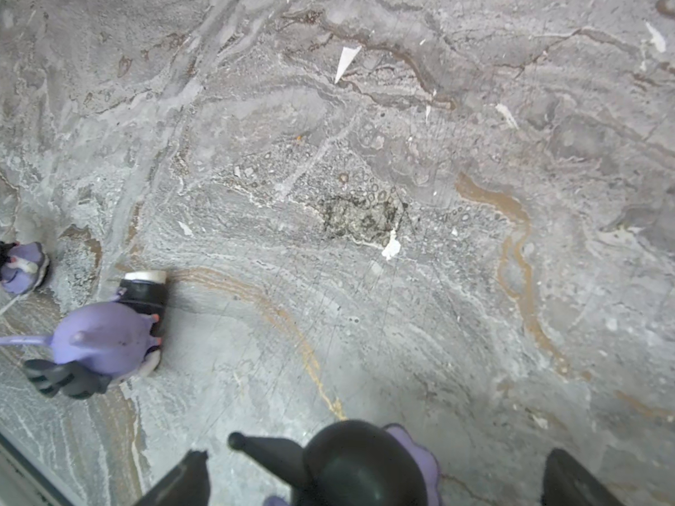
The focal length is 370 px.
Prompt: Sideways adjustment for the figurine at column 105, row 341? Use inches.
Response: About 4.3 in to the left, I think.

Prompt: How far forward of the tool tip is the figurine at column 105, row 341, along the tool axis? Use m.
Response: About 0.056 m.

